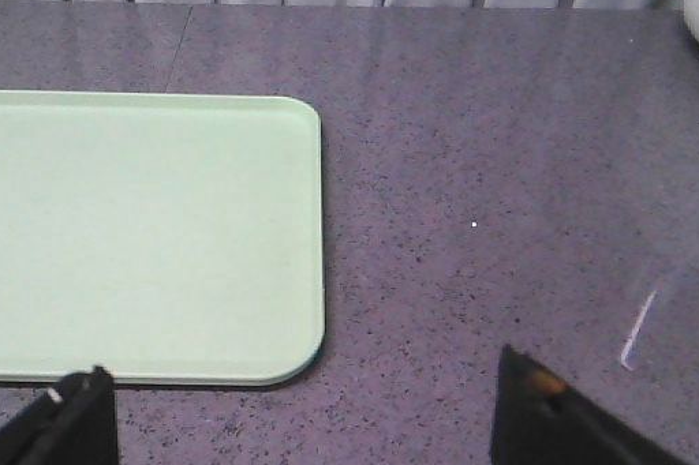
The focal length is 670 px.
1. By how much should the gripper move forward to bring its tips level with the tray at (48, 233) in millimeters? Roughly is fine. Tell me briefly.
295 mm forward.
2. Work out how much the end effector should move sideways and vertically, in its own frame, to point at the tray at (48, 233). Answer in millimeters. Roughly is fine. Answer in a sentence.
Move the gripper 155 mm left and 79 mm down.
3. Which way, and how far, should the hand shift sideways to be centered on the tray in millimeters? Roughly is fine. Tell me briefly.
Maybe 155 mm left.
